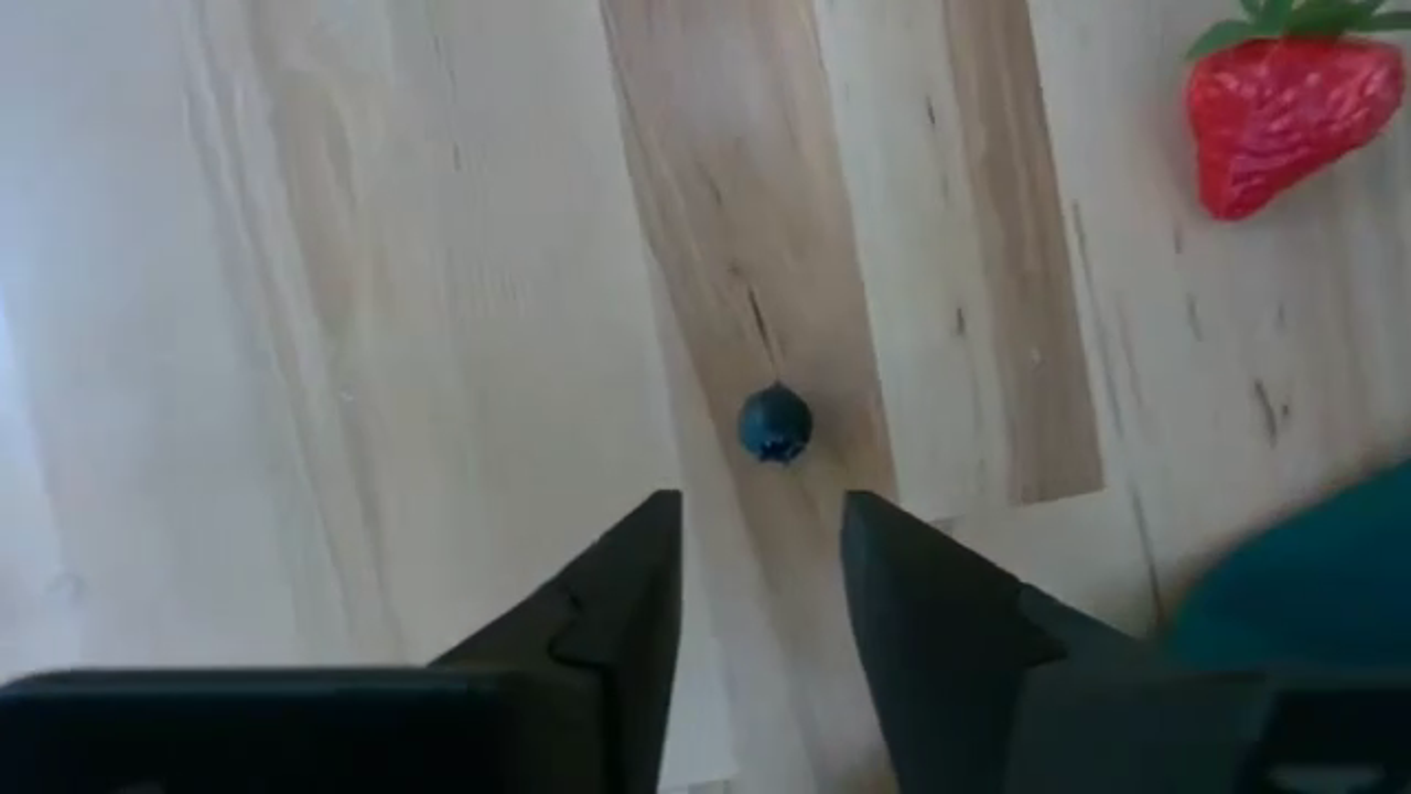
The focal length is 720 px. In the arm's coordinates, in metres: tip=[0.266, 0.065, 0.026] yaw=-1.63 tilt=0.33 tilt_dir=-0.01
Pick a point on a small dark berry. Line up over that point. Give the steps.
Small dark berry: at (777, 417)
Where the gripper would land: (763, 491)
Error right in the image ≈ 0.002 m
Error up in the image ≈ 0.016 m
Image right, in the arm's axes = (cos(yaw), sin(yaw)) = (cos(-1.63), sin(-1.63)) = (-0.059, -0.998)
Image up, in the arm's axes = (-sin(yaw), cos(yaw)) = (0.998, -0.059)
Move = error right × image right + error up × image up = 0.002 × (-0.059, -0.998) + 0.016 × (0.998, -0.059) = (0.016, -0.003) m
Goal = tip + move = (0.266, 0.065) + (0.016, -0.003) = (0.282, 0.062) m
Length of the move = √(0.016² + (-0.003)²) = 0.016 m
Already lined up (within 0.02 m)? 0.016 < 0.02, so yes
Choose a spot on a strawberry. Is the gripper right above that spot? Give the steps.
Strawberry: at (1295, 87)
Where the gripper would land: (763, 491)
Error right in the image ≈ 0.093 m
Error up in the image ≈ 0.074 m
Image right, in the arm's axes = (cos(yaw), sin(yaw)) = (cos(-1.63), sin(-1.63)) = (-0.059, -0.998)
Image up, in the arm's axes = (-sin(yaw), cos(yaw)) = (0.998, -0.059)
Move = error right × image right + error up × image up = 0.093 × (-0.059, -0.998) + 0.074 × (0.998, -0.059) = (0.068, -0.097) m
Goal = tip + move = (0.266, 0.065) + (0.068, -0.097) = (0.334, -0.032) m
Length of the move = √(0.068² + (-0.097)²) = 0.118 m
Lined up (within 0.02 m)? 0.118 ≥ 0.02, so no
